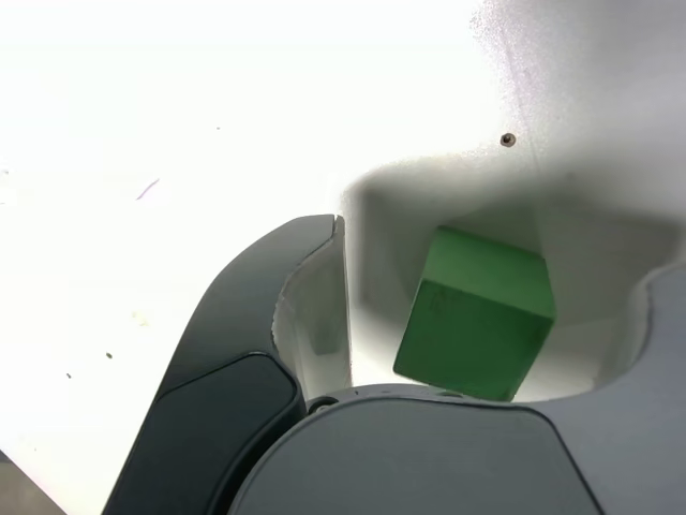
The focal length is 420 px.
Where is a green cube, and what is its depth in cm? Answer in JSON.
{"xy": [477, 315], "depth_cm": 12.5}
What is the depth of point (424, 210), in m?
0.156
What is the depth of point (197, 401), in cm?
6.8
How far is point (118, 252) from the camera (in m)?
0.220
